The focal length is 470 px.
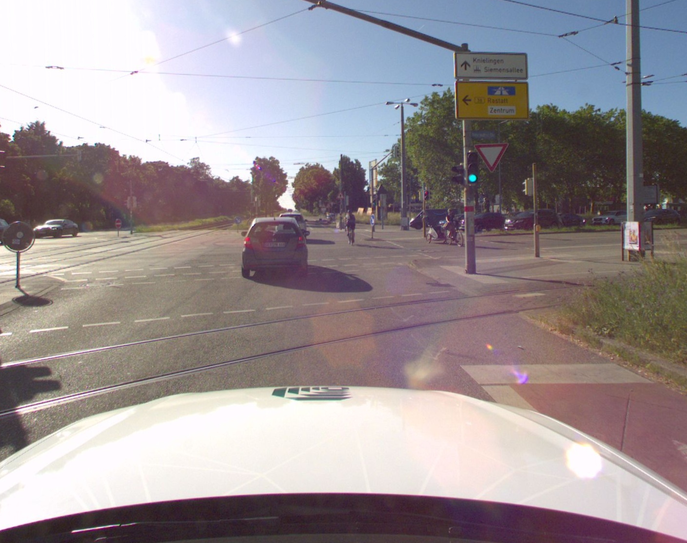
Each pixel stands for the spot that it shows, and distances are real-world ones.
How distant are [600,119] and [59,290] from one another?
74.1 metres

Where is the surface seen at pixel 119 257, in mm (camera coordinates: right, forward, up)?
(-9035, 18211, 544)

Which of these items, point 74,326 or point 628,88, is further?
point 628,88

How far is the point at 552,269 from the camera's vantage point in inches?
539

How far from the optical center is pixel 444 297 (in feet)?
30.2

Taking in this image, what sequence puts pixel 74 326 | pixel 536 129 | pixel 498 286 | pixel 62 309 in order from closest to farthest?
pixel 74 326 < pixel 62 309 < pixel 498 286 < pixel 536 129

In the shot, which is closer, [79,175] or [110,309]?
[110,309]

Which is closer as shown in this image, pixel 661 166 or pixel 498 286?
pixel 498 286

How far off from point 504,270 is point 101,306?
1022 centimetres

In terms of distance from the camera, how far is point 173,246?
23.9 m

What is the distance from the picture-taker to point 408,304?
868cm

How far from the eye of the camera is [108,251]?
21210 millimetres

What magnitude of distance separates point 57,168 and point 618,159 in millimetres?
79842

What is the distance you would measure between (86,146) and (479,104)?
66751mm

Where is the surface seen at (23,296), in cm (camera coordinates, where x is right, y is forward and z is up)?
(-647, 913, -51)

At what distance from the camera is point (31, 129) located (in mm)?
69807

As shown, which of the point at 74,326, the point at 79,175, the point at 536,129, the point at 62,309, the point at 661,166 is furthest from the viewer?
the point at 661,166

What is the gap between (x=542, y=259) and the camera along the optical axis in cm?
1653

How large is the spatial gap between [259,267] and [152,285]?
8.18 ft

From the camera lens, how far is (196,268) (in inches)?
554

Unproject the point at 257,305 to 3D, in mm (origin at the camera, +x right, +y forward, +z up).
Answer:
(-1584, 8533, -586)

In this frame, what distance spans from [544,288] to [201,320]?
7136mm

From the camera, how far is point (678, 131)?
242 ft
